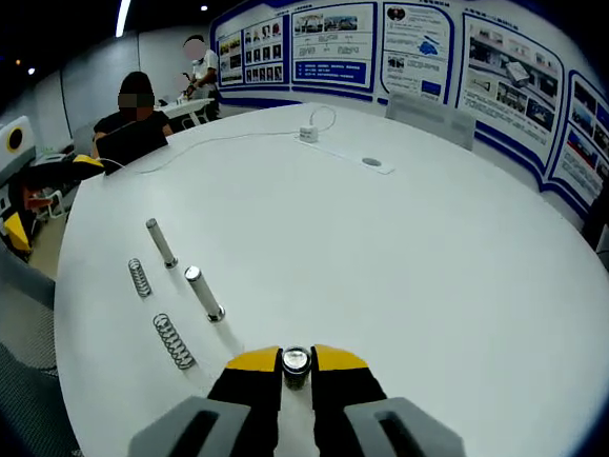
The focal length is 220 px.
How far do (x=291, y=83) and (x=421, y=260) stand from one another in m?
3.063

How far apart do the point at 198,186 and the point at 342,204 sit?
0.238 meters

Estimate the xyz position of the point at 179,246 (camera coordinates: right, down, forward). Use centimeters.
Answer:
(-14.7, 2.0, 23.1)

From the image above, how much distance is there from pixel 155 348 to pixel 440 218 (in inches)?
15.00

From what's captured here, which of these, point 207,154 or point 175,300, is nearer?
point 175,300

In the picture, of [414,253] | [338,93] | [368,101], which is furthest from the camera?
[338,93]

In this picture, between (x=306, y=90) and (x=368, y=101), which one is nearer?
(x=368, y=101)

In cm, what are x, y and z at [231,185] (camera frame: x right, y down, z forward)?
(-11.6, -6.9, 33.8)

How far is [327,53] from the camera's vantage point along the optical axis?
1924 millimetres

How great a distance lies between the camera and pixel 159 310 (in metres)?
0.165

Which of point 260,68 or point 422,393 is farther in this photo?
point 260,68

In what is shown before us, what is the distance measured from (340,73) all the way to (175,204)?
2.469m

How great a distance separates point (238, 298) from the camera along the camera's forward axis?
0.183 m

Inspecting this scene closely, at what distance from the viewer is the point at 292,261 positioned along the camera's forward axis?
0.716 feet

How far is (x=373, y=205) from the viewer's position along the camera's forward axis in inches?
11.85

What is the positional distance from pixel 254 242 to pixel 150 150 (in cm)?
59.0

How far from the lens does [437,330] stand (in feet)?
0.515

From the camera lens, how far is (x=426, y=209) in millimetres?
302

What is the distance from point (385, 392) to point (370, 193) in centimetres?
27.2

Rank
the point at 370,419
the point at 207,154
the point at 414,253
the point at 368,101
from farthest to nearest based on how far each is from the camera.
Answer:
the point at 368,101 → the point at 207,154 → the point at 414,253 → the point at 370,419

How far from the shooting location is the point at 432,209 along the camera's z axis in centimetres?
30.4

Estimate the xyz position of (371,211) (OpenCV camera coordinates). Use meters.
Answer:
(0.091, -0.024, 0.291)

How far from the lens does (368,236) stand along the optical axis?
25.0 centimetres
